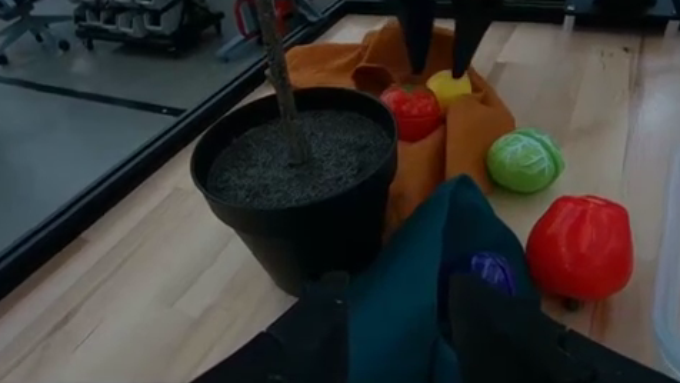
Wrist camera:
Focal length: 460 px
(1) With scissors working down from the picture's top, which of the red pepper at pixel <579, 242> or the tomato at pixel <410, 100> do they reach first?
Solution: the tomato
(2) Sweeping the tomato at pixel <410, 100> farther from the red pepper at pixel <579, 242>: fingers go on which side of the tomato at pixel <410, 100>, left or right, in the camera view?
Solution: right
(3) If the gripper drifted off the tomato at pixel <410, 100> and ended up over the red pepper at pixel <579, 242>, which way did it drift, right or left?
Solution: right
(4) For which would a laser rangefinder at the camera measure a shorter light flight time: the tomato at pixel <410, 100> or the red pepper at pixel <579, 242>?
Solution: the red pepper
(5) If depth keying removed only the more distant of the red pepper at pixel <579, 242> and the tomato at pixel <410, 100>, would the tomato at pixel <410, 100> disappear from the picture?
Solution: yes
